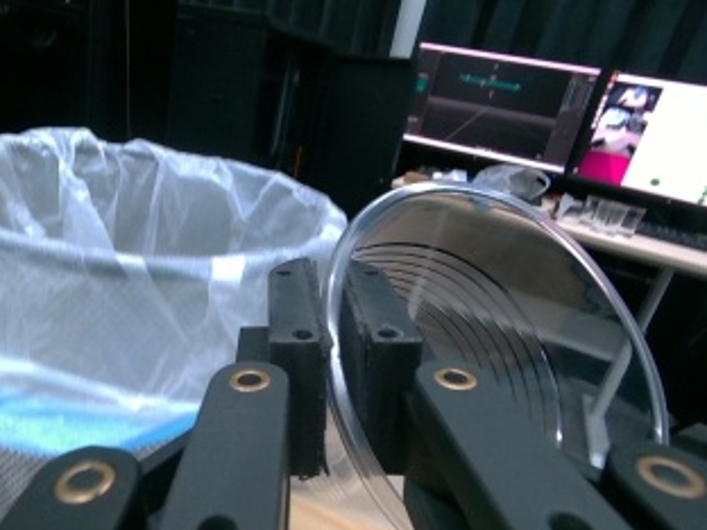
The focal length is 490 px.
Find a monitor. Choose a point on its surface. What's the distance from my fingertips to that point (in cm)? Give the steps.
Where the fingertips would meet: pixel (323, 293), depth ≈ 11.2 cm
Monitor: pixel (499, 105), depth ≈ 164.0 cm
Forward = object depth - fingertip depth = 164.0 - 11.2 = 152.8 cm
Right of the fingertips ≈ 71.0 cm
Down from the fingertips ≈ -53.9 cm
Straight-line distance = √(forward² + right² + down²) = √(152.8² + 71.0² + (-53.9)²) = 176.9 cm
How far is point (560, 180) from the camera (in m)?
1.628
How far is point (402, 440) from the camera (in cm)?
7.8
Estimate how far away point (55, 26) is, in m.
1.316
